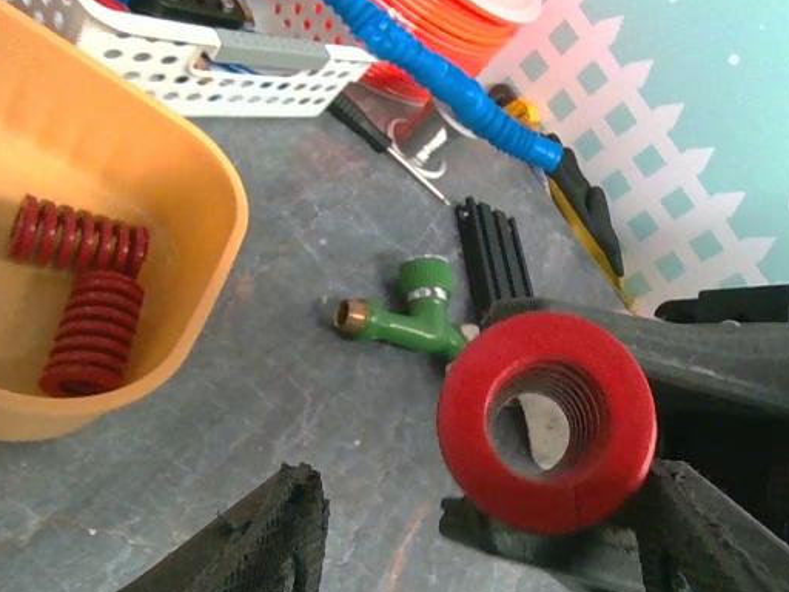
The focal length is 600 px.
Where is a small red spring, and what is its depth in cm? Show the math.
Position in the image: (56, 235)
Edges: (71, 269), (87, 211)
Size in pixels = sqrt((87 - 71)^2 + (269 - 211)^2) = 60 px
True size: about 2.8 cm
Distance = focal length * true size / size in pixels = 600 * 2.8 / 60 = 28.0 cm
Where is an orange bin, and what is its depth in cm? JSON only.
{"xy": [73, 137], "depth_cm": 30.2}
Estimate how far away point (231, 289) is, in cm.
34.8
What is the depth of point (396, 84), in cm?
55.7
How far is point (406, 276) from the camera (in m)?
0.429
